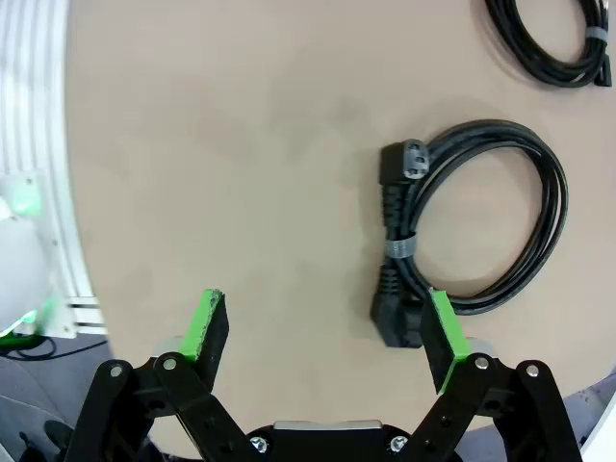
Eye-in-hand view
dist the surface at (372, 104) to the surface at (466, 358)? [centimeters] They're about 16.9 cm apart.
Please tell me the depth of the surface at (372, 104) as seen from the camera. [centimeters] Close to 21.1 cm.
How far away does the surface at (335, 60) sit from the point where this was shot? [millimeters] The depth is 201 mm.
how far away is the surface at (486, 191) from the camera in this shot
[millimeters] Its depth is about 232 mm.
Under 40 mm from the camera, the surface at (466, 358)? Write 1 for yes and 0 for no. 0
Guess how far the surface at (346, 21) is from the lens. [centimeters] 19.3 cm from the camera.
